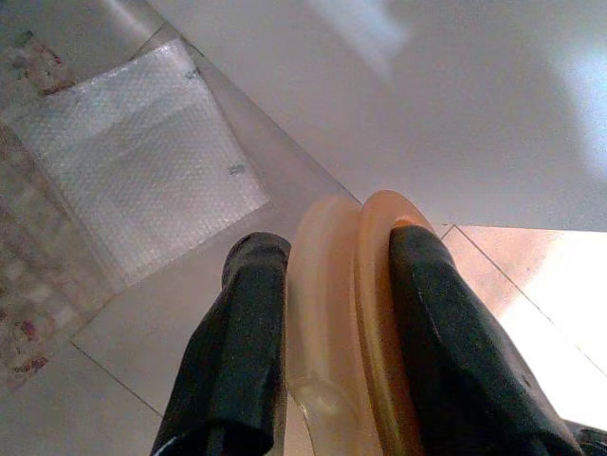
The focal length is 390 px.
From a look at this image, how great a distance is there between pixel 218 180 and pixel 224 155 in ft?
0.127

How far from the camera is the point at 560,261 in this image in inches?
27.71

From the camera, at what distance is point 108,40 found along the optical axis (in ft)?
1.831

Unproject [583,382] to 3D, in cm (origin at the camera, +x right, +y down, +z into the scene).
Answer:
(52.8, 29.4, 73.1)

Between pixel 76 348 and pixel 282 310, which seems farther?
pixel 76 348

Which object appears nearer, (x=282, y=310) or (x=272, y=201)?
(x=282, y=310)

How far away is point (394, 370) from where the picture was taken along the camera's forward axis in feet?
0.211

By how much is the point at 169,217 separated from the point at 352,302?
55.4cm

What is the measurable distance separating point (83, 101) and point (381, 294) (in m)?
0.620

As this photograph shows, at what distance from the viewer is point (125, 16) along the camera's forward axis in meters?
0.561

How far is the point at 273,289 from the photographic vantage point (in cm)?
6.5

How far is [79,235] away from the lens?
565mm

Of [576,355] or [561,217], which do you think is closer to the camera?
[561,217]

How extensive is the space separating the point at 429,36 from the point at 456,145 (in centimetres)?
8.8

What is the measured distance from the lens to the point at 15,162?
1.786 feet

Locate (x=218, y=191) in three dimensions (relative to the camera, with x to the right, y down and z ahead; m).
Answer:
(-0.135, -0.056, 0.592)

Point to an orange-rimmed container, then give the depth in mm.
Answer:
[361, 313], 68 mm

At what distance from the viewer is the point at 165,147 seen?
1.885ft
